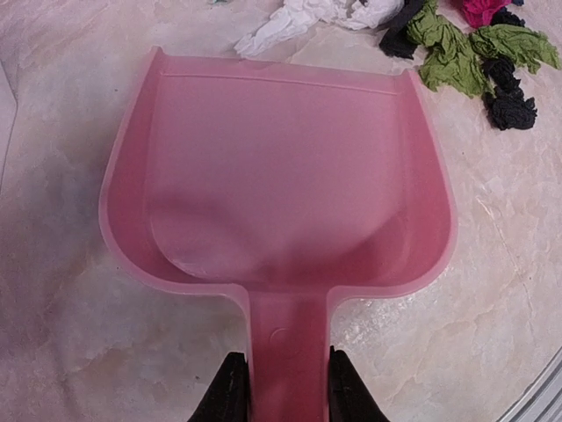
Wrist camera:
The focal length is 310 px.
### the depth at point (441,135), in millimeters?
Approximately 162 mm.

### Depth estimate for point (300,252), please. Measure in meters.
Its depth is about 0.135 m.

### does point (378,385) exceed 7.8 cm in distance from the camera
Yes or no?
yes

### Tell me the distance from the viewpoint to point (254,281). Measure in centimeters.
12.8 cm from the camera.

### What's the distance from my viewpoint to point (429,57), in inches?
Point (429,57) sits about 6.5 in away.

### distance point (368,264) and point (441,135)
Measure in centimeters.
It's about 9.1 cm.

